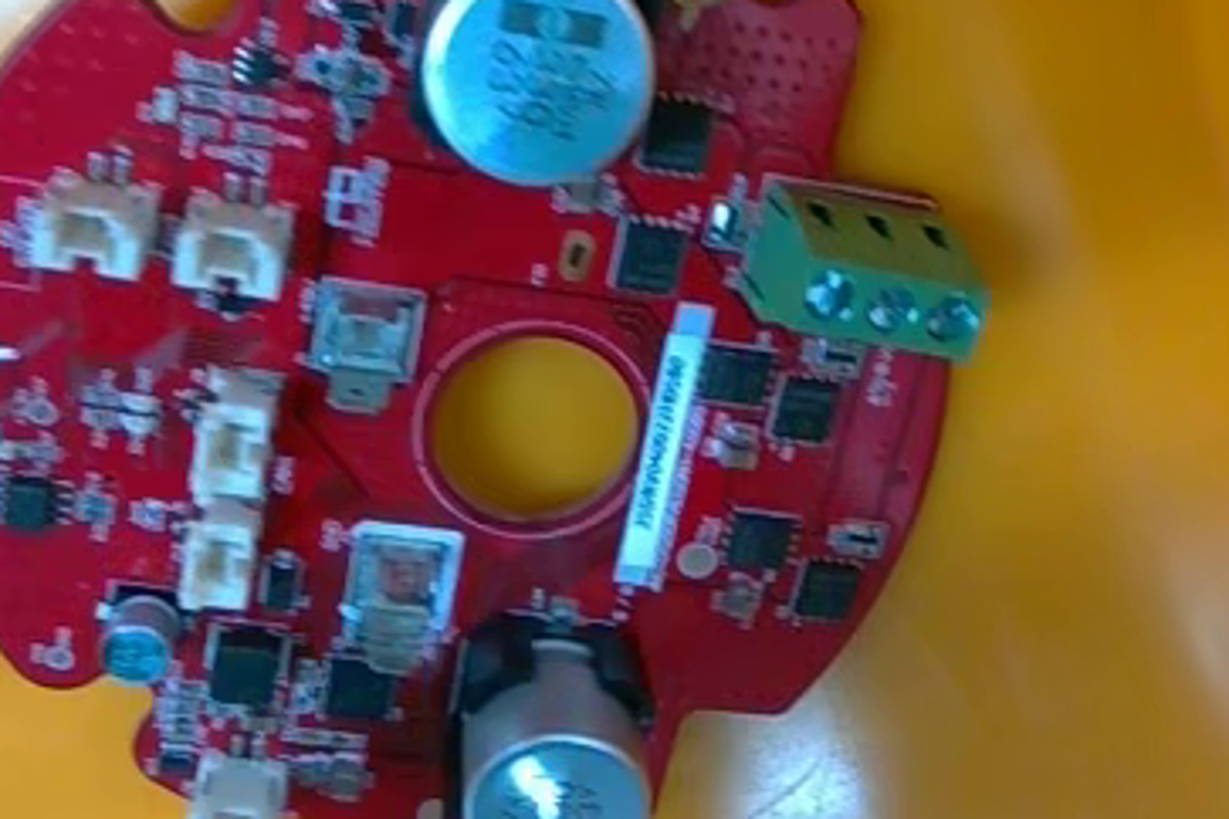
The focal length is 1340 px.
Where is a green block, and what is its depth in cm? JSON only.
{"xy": [861, 265], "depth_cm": 10.1}
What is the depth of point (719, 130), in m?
0.110
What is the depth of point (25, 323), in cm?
11.1
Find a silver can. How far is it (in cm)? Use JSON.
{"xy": [563, 790], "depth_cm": 11.2}
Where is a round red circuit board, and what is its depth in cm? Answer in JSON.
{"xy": [319, 340], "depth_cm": 11.2}
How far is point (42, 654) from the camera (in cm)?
12.2
